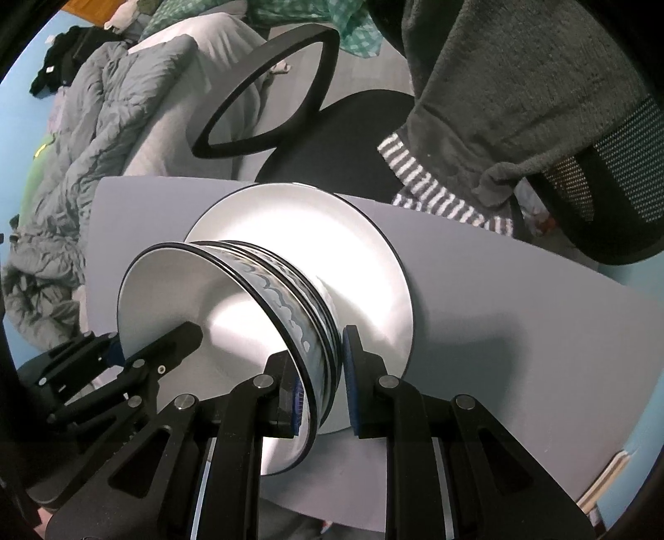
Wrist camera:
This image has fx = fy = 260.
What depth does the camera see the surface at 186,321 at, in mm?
About 136 mm.
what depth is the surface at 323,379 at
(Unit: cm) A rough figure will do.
About 9 cm.
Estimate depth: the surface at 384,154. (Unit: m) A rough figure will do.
About 0.37 m.
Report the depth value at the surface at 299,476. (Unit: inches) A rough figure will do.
About 8 in.
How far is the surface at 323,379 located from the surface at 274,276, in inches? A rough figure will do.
About 2 in.
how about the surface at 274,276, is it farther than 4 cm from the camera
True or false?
True.
